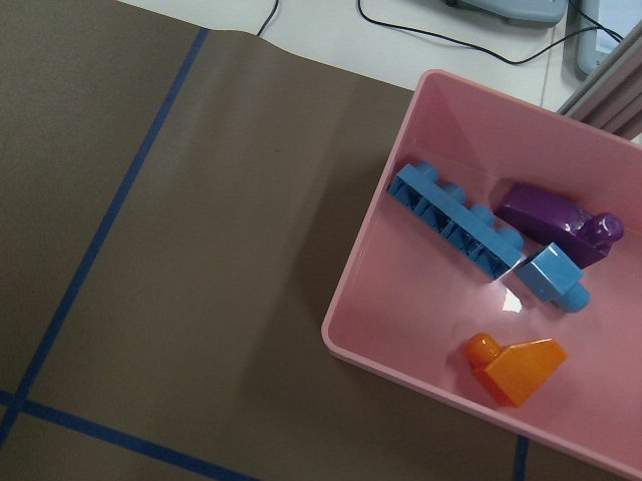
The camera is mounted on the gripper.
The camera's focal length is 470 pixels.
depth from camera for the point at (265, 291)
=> roughly 409 millimeters
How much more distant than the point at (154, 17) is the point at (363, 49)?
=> roughly 143 millimeters
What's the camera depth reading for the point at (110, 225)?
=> roughly 419 millimeters
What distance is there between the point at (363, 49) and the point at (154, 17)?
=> roughly 276 millimeters
